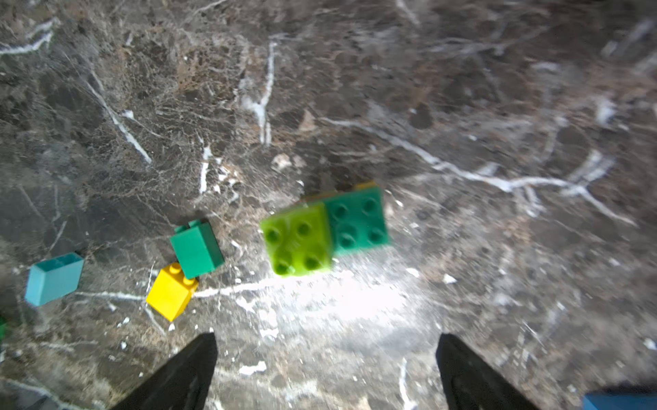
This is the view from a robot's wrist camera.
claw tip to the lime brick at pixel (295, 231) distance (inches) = 1.9
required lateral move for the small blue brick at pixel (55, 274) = left
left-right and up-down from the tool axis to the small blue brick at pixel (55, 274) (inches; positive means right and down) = [-10.2, 2.4]
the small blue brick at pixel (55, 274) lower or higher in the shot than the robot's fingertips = higher
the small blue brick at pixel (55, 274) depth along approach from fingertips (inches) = 4.2
